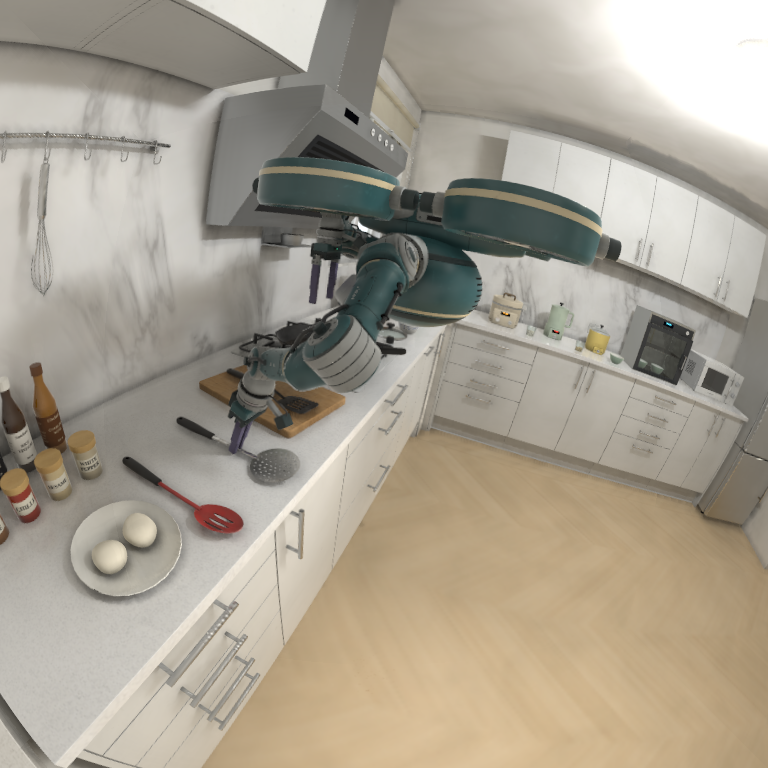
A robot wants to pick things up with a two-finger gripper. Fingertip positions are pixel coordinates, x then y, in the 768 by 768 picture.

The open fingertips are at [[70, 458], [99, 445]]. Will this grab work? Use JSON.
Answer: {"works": true}

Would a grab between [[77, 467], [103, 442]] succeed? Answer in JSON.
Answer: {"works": true}

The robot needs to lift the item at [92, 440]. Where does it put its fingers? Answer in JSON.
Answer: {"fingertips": [[68, 457], [101, 445]]}

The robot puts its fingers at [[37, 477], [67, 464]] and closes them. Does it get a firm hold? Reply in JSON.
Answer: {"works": true}

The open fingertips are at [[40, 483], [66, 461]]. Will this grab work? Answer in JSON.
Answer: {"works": true}

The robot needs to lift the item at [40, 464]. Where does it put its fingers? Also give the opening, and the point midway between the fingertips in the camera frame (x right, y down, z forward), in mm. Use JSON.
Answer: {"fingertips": [[35, 478], [68, 463]], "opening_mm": 78, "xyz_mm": [-617, 162, 448]}

